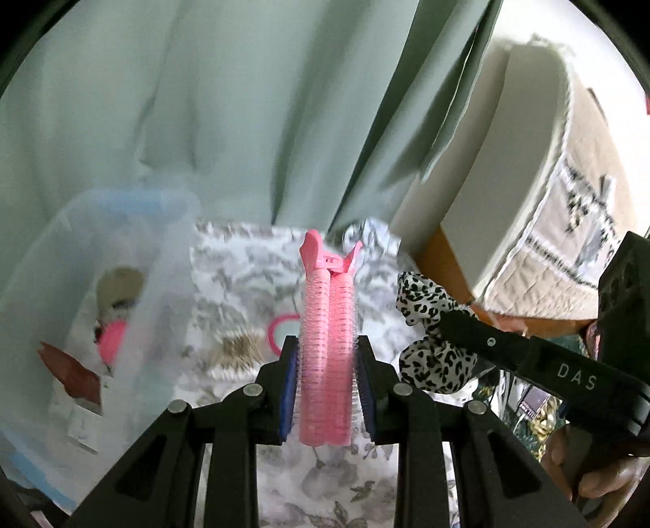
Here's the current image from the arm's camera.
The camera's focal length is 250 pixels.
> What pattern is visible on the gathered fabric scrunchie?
Black spots on white
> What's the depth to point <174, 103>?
25.3 cm.
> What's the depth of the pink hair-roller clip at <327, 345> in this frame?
10.6 cm.
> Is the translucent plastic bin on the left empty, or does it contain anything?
The translucent plastic bin contains several items.
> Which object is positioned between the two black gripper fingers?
A pink, ridged clip-like object is between the two gripper fingers.
